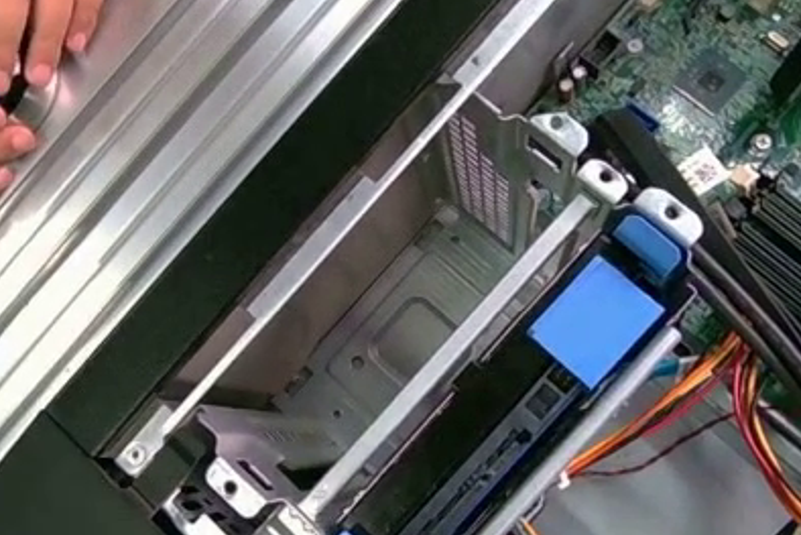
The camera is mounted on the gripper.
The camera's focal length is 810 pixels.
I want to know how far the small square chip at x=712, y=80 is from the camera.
Roughly 0.331 meters
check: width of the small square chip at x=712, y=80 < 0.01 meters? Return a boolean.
False
